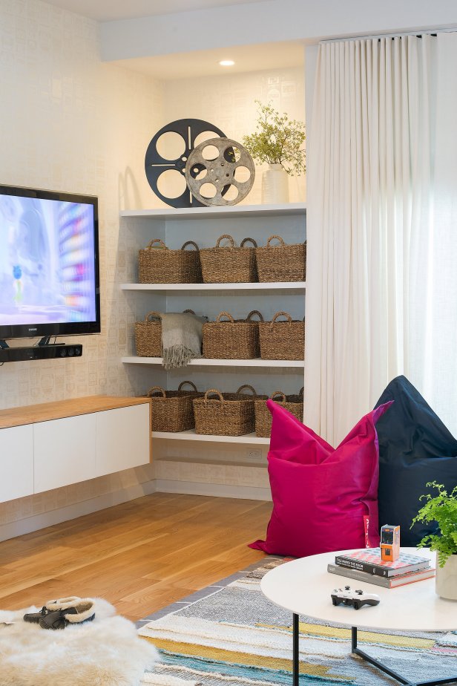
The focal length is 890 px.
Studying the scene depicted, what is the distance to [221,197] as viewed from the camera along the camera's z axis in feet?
16.7

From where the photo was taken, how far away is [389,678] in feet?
8.99

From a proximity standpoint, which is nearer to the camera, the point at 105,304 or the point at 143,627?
the point at 143,627

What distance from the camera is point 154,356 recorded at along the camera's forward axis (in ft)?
17.3

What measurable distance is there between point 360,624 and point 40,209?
275cm

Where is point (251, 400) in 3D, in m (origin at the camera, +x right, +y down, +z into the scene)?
(0.13, 0.33, 5.11)

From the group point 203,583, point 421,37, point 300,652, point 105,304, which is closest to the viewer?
point 300,652

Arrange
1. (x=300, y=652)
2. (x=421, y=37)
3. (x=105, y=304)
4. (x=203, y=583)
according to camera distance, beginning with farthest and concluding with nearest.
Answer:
(x=105, y=304), (x=421, y=37), (x=203, y=583), (x=300, y=652)

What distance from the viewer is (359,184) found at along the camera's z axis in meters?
4.51

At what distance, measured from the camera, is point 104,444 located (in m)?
4.50

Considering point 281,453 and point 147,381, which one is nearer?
point 281,453

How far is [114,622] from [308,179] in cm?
253

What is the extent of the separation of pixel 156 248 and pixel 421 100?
76.8 inches

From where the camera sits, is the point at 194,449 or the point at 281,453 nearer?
the point at 281,453

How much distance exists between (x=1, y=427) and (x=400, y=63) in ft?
8.61

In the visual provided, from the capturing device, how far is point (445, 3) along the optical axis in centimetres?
426

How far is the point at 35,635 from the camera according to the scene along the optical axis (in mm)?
3023

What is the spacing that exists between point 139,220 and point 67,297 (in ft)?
3.63

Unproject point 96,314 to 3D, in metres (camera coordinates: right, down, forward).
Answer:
(-0.70, -0.15, 4.70)

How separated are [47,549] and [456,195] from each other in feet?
8.58

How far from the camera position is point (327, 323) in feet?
15.1

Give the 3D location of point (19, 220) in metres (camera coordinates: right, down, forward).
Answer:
(-0.98, -0.57, 4.17)

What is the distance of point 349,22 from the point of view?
4.44 meters
